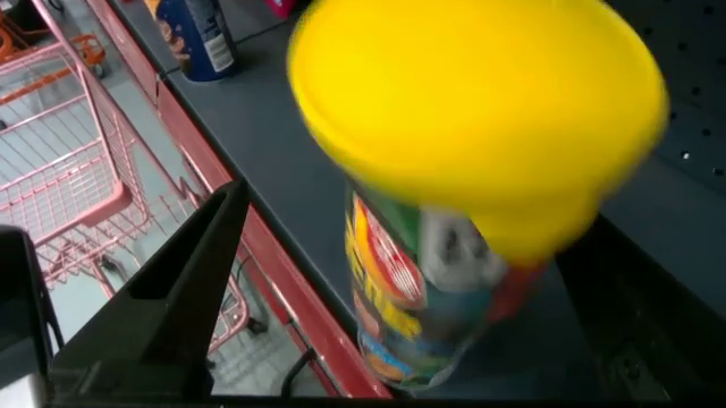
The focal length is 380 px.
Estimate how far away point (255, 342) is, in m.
1.167
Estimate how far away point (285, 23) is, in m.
0.479
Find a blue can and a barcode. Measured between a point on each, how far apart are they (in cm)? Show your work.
Blue can: pixel (190, 18), depth ≈ 35.2 cm
Barcode: pixel (218, 50), depth ≈ 39.0 cm
Difference across the image ≈ 1.9 cm
Depth difference = 39.0 - 35.2 = 3.8 cm
Straight-line distance = √(difference across the image² + depth difference²) = √(1.9² + 3.8²) = 4.2 cm
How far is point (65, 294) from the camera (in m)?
1.308
